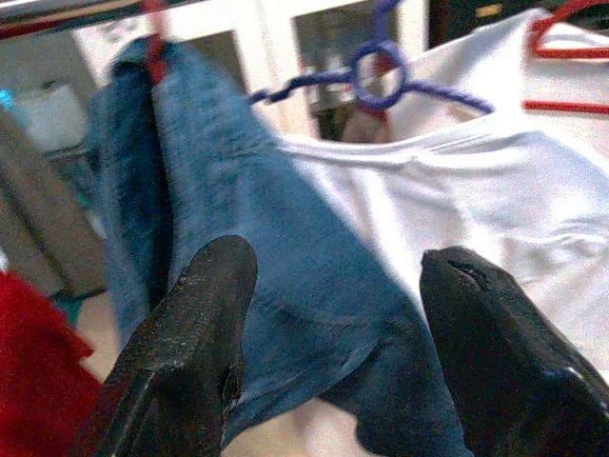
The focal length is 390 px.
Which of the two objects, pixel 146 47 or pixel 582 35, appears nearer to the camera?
pixel 146 47

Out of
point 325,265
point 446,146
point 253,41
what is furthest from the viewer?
point 253,41

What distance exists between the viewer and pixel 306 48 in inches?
35.14

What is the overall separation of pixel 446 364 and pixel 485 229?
0.710 feet

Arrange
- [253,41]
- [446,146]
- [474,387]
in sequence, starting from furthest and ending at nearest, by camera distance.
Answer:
[253,41]
[446,146]
[474,387]

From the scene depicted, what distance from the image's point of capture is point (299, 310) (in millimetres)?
198

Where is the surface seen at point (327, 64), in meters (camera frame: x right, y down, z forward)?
(0.046, -0.398, 0.935)

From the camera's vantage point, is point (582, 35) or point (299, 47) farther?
point (299, 47)

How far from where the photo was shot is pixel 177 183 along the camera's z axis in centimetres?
19.9

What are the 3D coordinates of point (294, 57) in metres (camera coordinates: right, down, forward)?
(-0.033, -0.391, 0.882)

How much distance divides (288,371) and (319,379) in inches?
0.81

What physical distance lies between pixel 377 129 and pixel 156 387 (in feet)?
1.190

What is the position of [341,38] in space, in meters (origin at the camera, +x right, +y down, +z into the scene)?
(0.076, -0.445, 0.901)

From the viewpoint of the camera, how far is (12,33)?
20.0 cm

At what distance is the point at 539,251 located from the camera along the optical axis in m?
0.269

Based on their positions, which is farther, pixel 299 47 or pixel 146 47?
pixel 299 47

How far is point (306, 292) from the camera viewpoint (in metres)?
0.196

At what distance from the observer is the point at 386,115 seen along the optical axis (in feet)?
1.230

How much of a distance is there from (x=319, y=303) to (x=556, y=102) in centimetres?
26.8

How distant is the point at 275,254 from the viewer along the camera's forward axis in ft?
0.625

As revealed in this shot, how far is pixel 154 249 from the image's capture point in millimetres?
247

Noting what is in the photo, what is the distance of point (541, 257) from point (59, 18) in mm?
329

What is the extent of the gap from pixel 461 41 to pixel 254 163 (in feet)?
0.789
